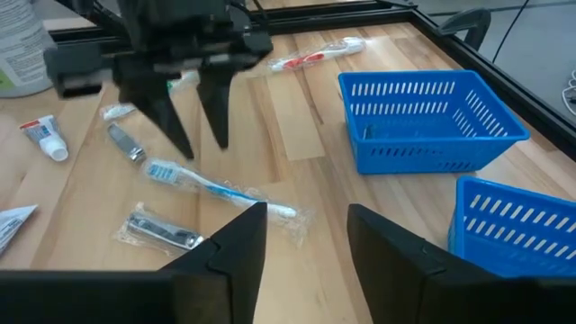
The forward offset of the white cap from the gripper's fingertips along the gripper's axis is 8 inches.
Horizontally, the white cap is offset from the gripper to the left.
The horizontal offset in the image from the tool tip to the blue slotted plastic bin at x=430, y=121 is 6 inches to the right.
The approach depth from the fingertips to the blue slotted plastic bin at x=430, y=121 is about 10 inches.
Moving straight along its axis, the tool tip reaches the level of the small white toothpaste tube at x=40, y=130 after 9 inches.
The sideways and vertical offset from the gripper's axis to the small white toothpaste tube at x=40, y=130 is 12 inches to the left and 1 inch down.
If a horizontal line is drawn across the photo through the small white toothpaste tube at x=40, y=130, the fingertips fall below it.
